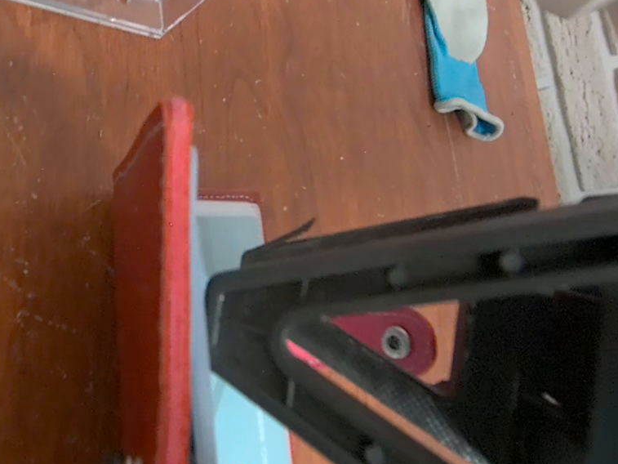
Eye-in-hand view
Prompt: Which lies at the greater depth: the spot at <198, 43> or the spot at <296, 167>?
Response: the spot at <296, 167>

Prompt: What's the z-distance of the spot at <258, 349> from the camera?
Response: 9.9 cm

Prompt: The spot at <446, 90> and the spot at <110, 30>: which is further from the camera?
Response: the spot at <446, 90>

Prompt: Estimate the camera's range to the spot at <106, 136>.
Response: 15.6 cm

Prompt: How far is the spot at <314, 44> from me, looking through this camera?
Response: 27.5 cm

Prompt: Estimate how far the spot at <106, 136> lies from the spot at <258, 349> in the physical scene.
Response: 8.9 cm

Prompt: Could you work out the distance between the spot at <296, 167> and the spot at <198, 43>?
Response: 7.0 cm

